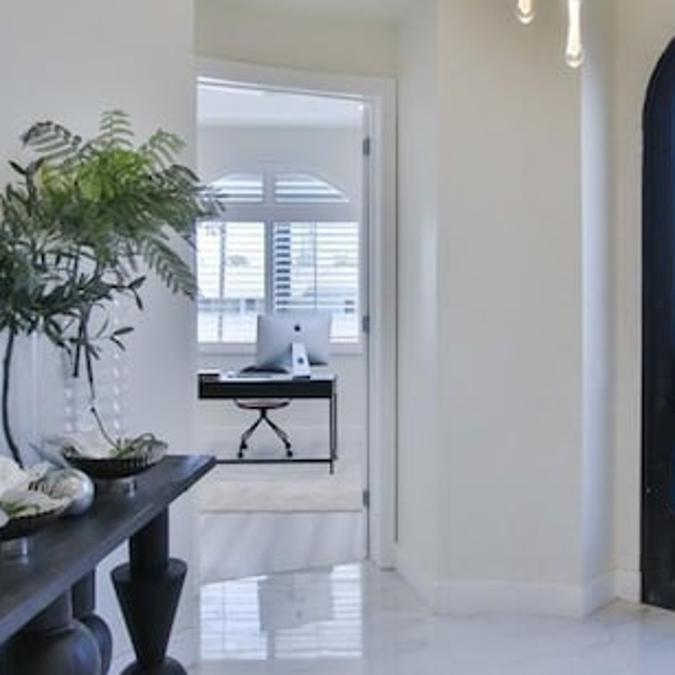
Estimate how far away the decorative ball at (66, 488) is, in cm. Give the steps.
Opposite edges: (45, 489), (95, 489)
Real size ≈ 12.3 cm
Size in pixels = 95 - 45 = 50 px
Focal length ≈ 830 px
Depth = focal length * real size / size in pixels = 830 * 12.3 / 50 = 204.2 cm
